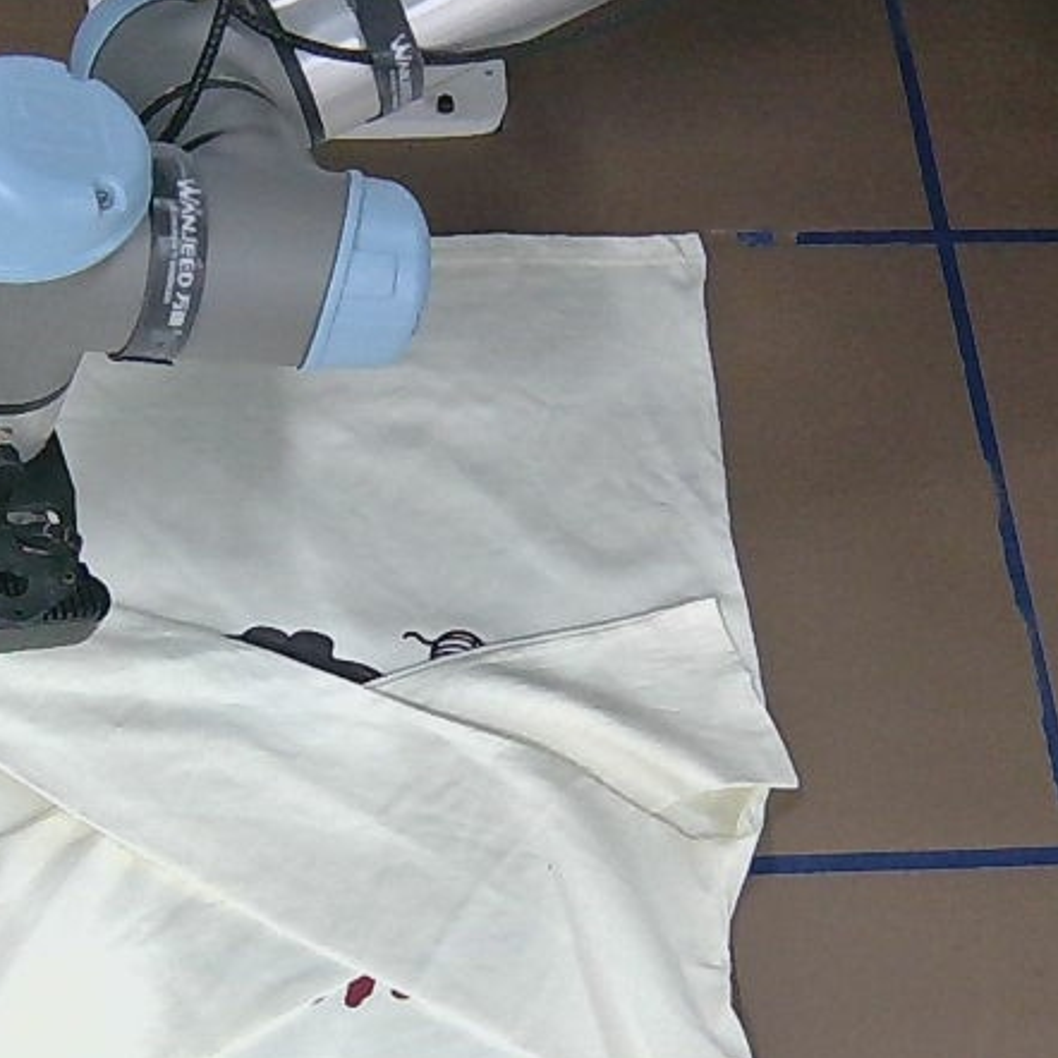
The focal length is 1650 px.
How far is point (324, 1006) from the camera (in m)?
0.81
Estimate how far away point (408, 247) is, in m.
0.63
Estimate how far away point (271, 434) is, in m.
0.94
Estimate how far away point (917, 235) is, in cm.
102.0
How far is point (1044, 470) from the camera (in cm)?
96.2
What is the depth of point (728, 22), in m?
1.09
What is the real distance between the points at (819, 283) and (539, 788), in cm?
38.5
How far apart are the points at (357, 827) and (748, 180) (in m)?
0.49
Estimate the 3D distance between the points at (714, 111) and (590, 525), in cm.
32.6
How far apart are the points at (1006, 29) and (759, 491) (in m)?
0.41
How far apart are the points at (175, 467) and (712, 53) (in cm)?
46.2
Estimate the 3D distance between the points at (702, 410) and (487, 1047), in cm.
39.1
